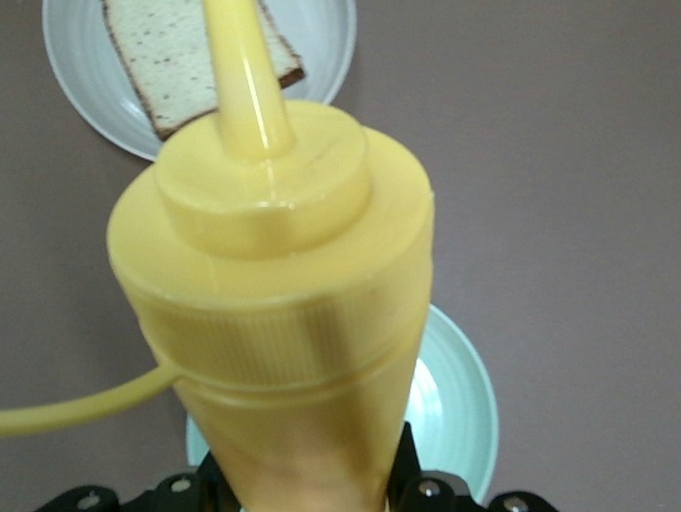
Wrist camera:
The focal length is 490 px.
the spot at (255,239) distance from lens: 7.2 cm
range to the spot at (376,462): 11.2 cm
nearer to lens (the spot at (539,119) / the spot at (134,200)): the spot at (134,200)
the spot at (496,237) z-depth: 35.1 cm
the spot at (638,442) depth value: 34.4 cm
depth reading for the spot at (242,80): 7.2 cm
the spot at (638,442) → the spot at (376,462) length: 32.6 cm
